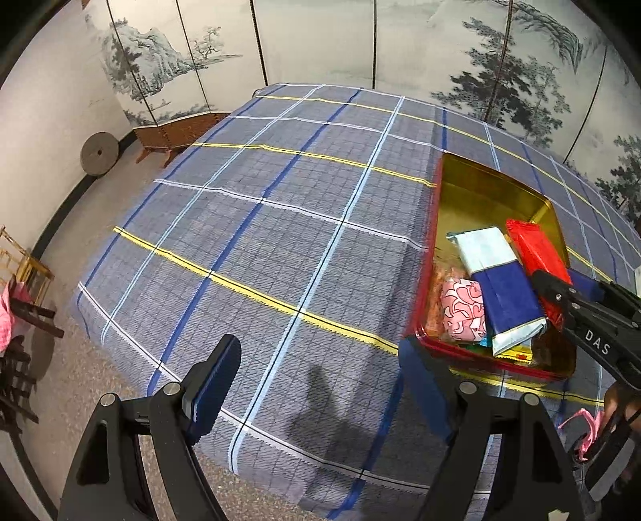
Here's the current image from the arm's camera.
| point 471,95 range from camera | 640 mm |
| gold-lined tin position in the image | 481,188 |
| range point 406,466 to the pink patterned packet at 463,311 | 131 mm |
| point 251,326 observed depth | 209 mm |
| blue checked cloth (x, y) | 281,241 |
